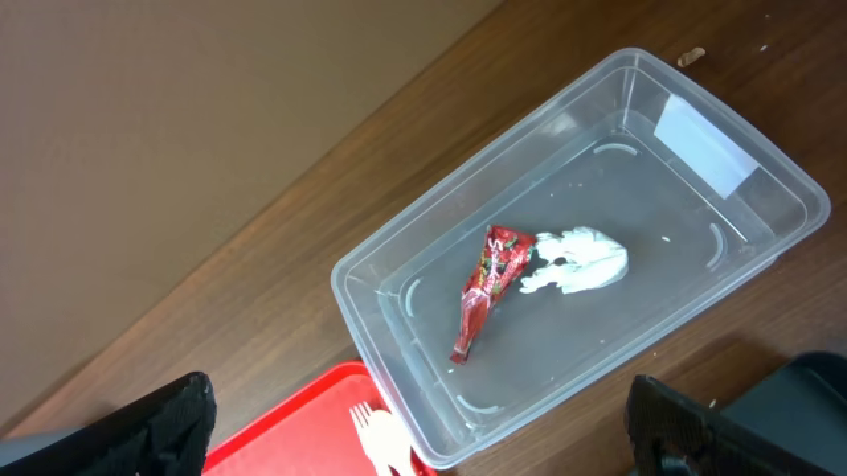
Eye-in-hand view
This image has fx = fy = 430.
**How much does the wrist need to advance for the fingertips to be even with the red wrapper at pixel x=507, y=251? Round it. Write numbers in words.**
twenty-nine centimetres

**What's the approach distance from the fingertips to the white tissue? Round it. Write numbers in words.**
twenty-six centimetres

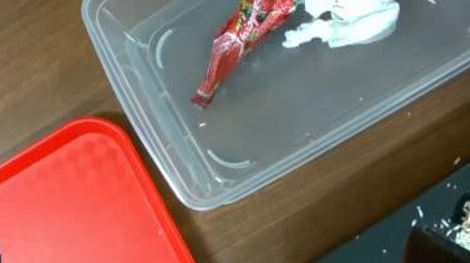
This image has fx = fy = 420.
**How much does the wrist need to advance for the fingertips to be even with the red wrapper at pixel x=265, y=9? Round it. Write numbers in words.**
thirty centimetres

